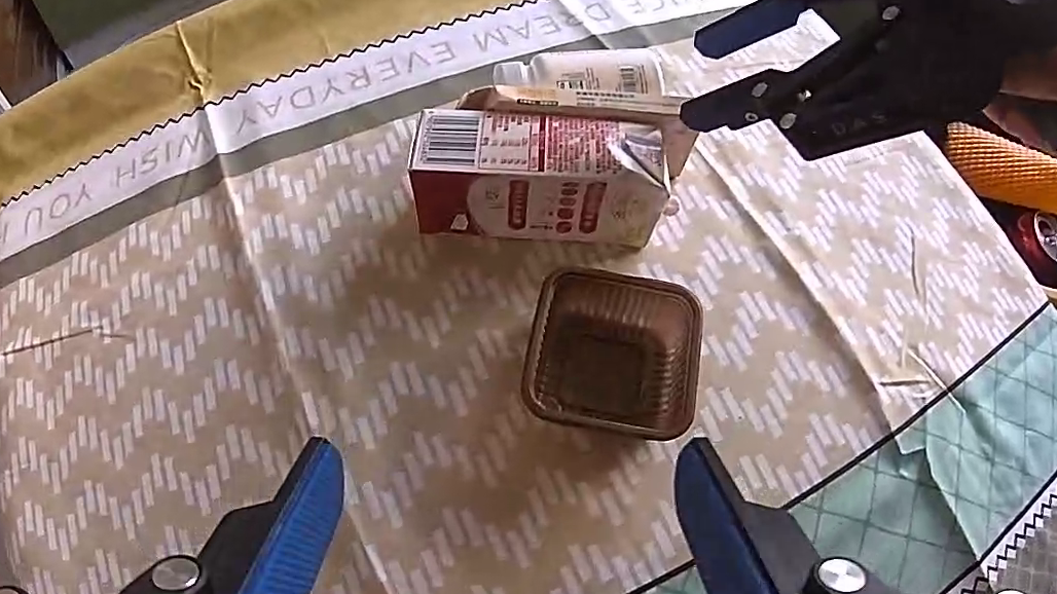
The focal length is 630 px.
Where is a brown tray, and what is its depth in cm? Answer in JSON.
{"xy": [613, 356], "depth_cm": 27.7}
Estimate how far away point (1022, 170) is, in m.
0.427
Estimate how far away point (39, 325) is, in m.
0.280
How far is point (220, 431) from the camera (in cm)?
25.8
